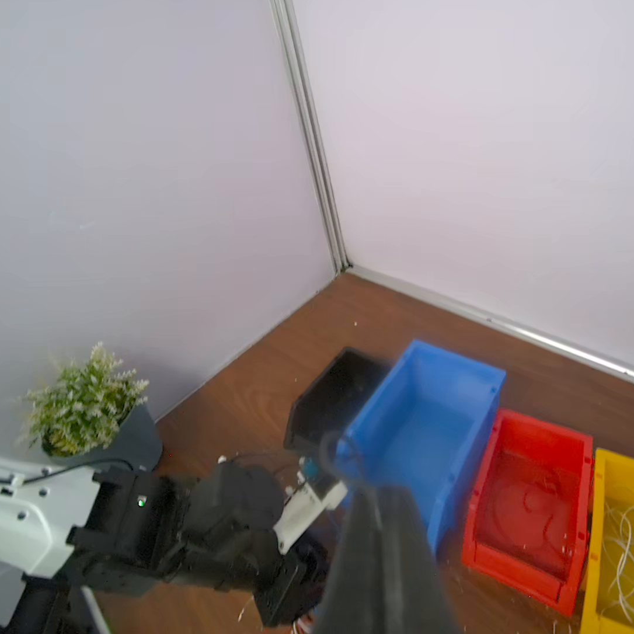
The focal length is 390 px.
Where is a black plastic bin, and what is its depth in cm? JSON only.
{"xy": [324, 410], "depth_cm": 69.3}
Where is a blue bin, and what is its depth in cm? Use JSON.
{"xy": [418, 432], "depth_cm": 64.3}
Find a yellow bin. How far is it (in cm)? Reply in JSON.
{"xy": [632, 481], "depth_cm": 46.9}
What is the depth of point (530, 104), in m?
0.555
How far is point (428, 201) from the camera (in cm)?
75.8
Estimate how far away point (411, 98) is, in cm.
67.3
